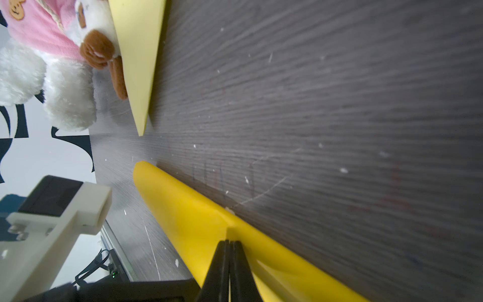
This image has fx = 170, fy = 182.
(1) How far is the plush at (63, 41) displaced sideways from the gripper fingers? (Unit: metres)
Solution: Probably 0.263 metres left.
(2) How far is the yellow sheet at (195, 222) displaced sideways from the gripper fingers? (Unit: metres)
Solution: Probably 0.027 metres left.
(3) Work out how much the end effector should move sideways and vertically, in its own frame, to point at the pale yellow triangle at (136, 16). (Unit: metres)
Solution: The gripper should go 0.079 metres left and 0.119 metres up.
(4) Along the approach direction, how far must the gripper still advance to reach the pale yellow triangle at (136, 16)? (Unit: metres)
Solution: Approx. 0.104 metres.
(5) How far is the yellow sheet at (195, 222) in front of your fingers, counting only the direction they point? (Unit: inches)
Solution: 0.9 inches.
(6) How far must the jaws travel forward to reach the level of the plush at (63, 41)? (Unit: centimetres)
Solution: Roughly 23.7 centimetres ahead of the tips.
